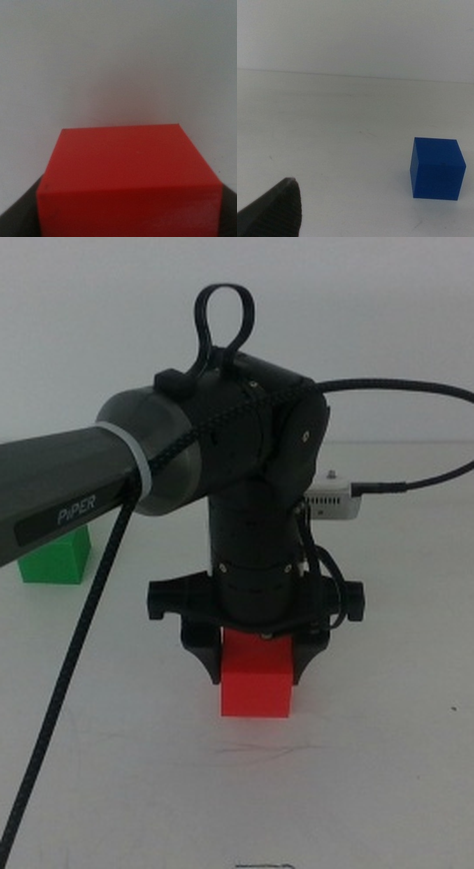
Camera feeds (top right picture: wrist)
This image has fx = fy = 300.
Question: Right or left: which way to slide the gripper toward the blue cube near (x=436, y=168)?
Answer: right

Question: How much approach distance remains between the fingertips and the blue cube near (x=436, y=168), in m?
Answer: 0.178 metres

